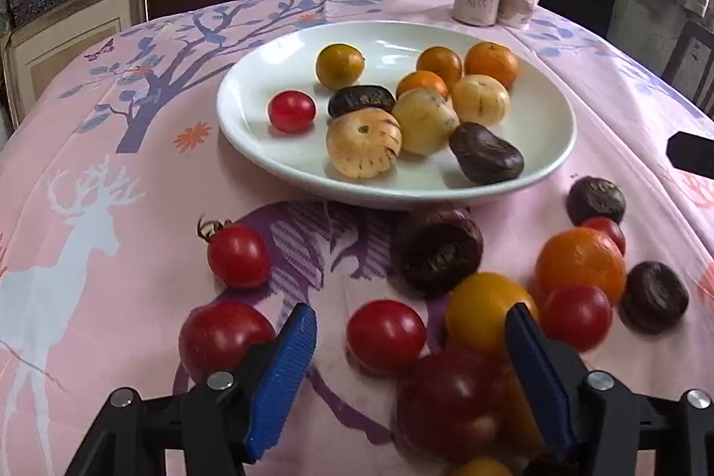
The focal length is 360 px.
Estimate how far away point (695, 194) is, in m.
0.245
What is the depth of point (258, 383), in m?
0.075
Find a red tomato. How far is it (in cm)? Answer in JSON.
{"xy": [384, 330], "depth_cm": 12.8}
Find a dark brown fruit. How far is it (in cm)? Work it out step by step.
Position in the image: (436, 248)
Edge pixels: (399, 274), (472, 220)
Size in pixels = √((472 - 399)² + (274 - 220)²) = 91 px
Actual size ≈ 3.9 cm
Depth = focal length · actual size / size in pixels = 360 · 3.9 / 91 = 15.4 cm
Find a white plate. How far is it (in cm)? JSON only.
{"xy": [540, 124], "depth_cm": 24.9}
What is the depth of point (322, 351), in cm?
14.4
